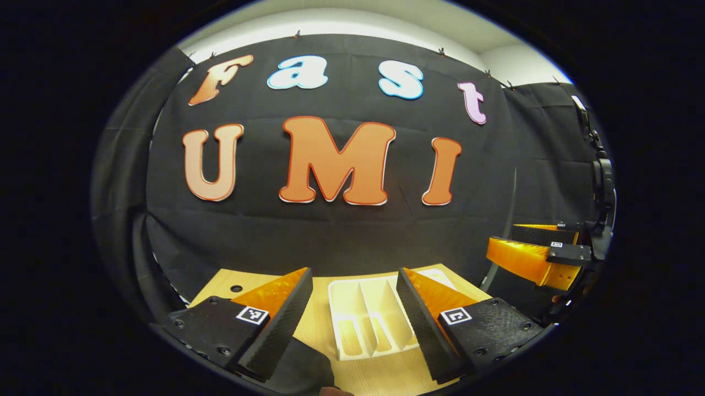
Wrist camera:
### Report the depth value at the spot at pixel x=289, y=313.
0.079 metres

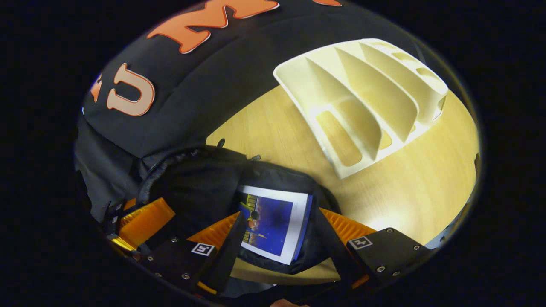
### Report the depth value at the spot at pixel x=291, y=86.
0.255 metres

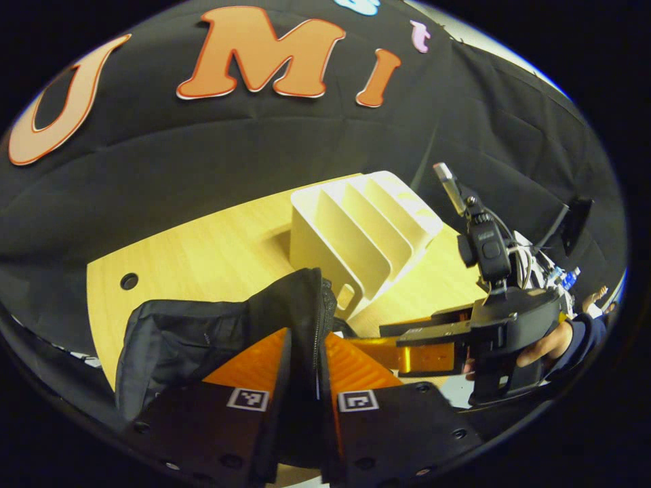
### Report the depth value at the spot at pixel x=402, y=125.
0.802 metres

